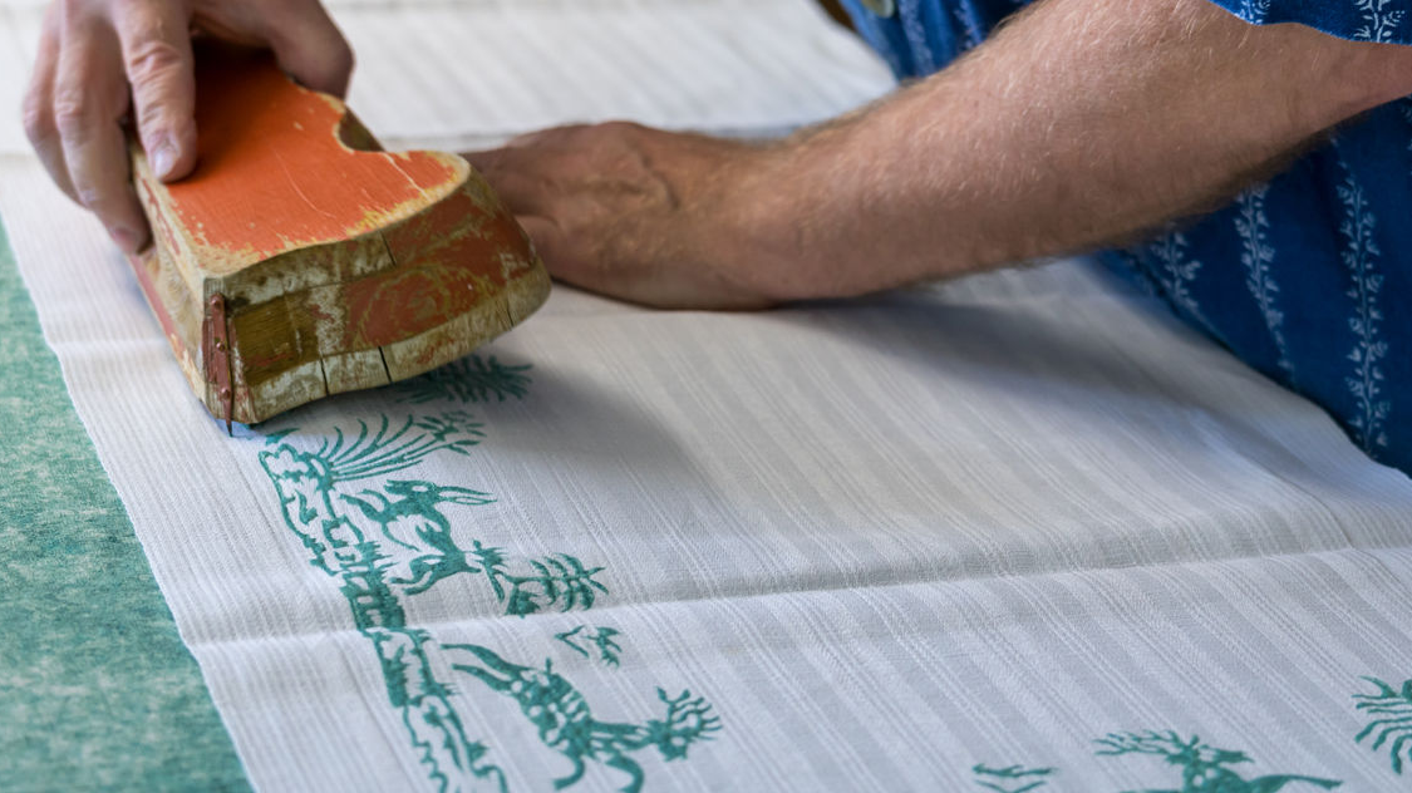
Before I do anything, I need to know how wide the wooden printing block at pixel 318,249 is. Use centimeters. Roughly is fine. 16 cm
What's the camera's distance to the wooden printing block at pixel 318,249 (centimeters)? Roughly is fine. 98 cm
